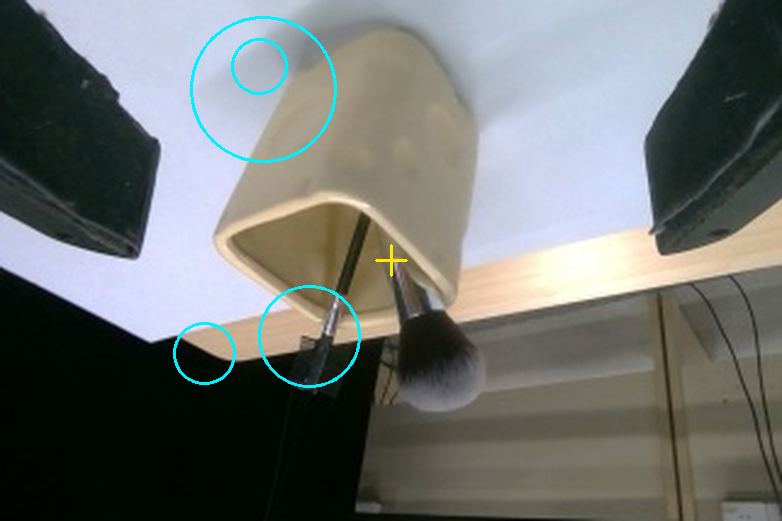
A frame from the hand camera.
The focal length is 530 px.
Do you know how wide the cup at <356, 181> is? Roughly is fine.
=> 0.10 meters
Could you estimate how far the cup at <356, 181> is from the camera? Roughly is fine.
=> 0.18 meters
